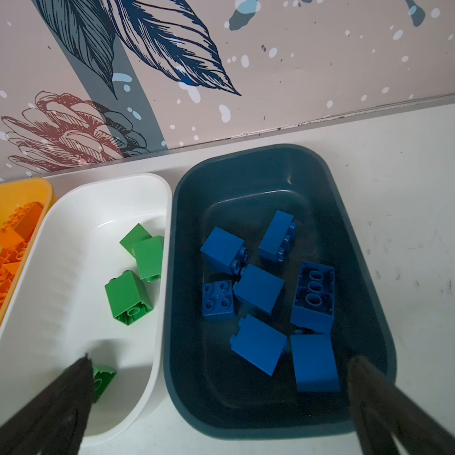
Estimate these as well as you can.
Please say whether the blue bricks at (259, 289) lies to the right of the robot's hand. Write 1 for yes and 0 for no.

1

I need the distance from the fingertips to the blue tub at (251, 173).

Around 24.4 centimeters

Ignoring left-right and up-down, how far ahead of the fingers along the approach axis is the blue bricks at (259, 289)?

Around 12.6 centimeters

